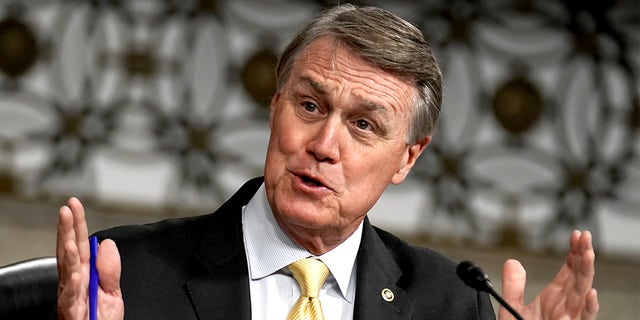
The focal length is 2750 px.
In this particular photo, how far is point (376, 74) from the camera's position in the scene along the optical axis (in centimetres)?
632

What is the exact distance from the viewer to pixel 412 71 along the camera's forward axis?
639 cm

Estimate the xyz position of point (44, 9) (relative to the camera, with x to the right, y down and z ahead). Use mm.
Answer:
(-1132, -618, 11312)

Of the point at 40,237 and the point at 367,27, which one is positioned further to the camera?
the point at 40,237

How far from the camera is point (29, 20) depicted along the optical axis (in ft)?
36.9

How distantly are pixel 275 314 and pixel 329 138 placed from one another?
0.43m

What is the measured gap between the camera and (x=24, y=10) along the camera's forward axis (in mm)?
11289

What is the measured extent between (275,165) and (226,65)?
5.40 meters

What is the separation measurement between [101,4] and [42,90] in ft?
1.59

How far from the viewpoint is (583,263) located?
20.2ft

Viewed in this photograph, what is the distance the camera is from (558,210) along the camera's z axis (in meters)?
12.0

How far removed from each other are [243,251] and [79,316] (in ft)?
3.58

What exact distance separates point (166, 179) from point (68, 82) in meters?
0.57

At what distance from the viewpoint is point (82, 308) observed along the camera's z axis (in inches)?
214

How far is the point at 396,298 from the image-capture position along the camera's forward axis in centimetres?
665

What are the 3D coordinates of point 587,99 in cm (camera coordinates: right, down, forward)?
(119, -27, 1226)

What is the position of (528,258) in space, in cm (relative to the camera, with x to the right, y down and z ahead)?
(90, 42, 1184)

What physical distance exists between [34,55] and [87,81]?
24 centimetres

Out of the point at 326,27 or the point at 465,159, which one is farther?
the point at 465,159

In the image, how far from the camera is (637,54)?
1240 centimetres

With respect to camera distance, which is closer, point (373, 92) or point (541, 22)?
point (373, 92)
